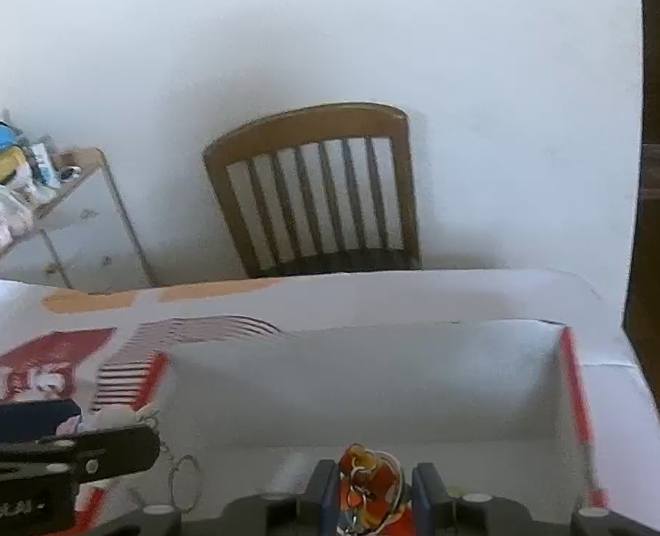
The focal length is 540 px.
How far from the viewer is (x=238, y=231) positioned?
1.25 meters

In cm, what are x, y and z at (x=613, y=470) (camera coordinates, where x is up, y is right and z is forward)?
(-13.6, 19.6, 31.5)

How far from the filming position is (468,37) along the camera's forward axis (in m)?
1.01

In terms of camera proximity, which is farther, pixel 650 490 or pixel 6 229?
pixel 6 229

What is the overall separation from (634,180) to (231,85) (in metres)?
0.94

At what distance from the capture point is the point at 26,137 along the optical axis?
4.092ft

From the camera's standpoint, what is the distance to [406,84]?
109.1 cm

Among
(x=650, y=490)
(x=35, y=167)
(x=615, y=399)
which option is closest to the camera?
(x=650, y=490)

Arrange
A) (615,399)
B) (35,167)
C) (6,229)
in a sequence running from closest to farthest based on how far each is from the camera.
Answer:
(615,399)
(6,229)
(35,167)

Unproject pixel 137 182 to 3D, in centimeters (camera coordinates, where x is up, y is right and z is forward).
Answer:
(23.0, -49.7, 132.2)

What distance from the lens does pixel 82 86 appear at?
1.20m

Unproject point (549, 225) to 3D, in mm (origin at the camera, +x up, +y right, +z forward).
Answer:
(112, 515, 1202)

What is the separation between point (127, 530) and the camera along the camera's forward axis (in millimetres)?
78

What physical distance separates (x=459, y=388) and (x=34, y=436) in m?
0.26

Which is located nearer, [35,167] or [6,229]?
[6,229]

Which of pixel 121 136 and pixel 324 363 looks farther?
pixel 121 136

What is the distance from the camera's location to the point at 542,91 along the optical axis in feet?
3.41

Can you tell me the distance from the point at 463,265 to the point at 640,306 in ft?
2.39

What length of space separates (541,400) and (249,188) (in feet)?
3.27

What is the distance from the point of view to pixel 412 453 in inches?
14.60

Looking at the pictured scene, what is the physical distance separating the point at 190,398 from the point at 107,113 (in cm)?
107.3

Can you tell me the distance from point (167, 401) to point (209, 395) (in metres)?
0.04

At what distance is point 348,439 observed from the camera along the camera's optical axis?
15.25 inches
